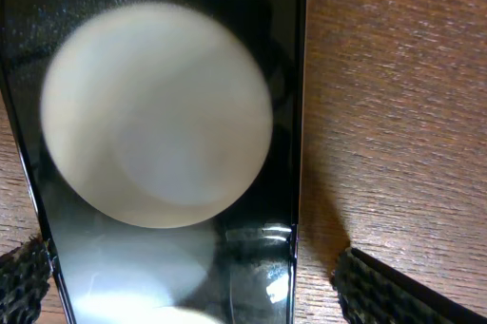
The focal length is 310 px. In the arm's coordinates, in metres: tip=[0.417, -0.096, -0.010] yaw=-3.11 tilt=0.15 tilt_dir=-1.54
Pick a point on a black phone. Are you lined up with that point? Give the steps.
Black phone: at (204, 272)
Spot straight below the gripper: (195, 262)
Offset right in the image ~ 0.003 m
Offset up in the image ~ -0.004 m
Image right, in the arm's axes = (cos(yaw), sin(yaw)) = (cos(-3.11), sin(-3.11)) = (-1.000, -0.032)
Image up, in the arm's axes = (-sin(yaw), cos(yaw)) = (0.032, -1.000)
Move = offset right * image right + offset up * image up = 0.003 * (-1.000, -0.032) + (-0.004) * (0.032, -1.000) = (-0.003, 0.004) m
Target = tip + move = (0.417, -0.096) + (-0.003, 0.004) = (0.414, -0.092) m
Distance to move = sqrt((-0.003)**2 + 0.004**2) = 0.005 m
Lined up (within 0.02 m)? 0.005 < 0.02, so yes
